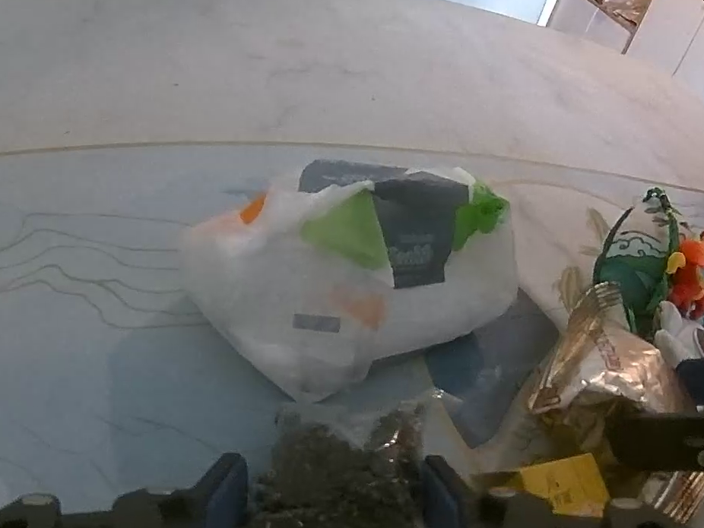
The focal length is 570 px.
what is distance of the white bag to the camera
[A] 11.3 centimeters
[B] 28.2 centimeters
[C] 44.4 centimeters
[D] 17.9 centimeters
Answer: D
will need to grip the white bag, how wide is it
[A] 7.2 centimeters
[B] 13.1 centimeters
[C] 23.8 centimeters
Answer: A
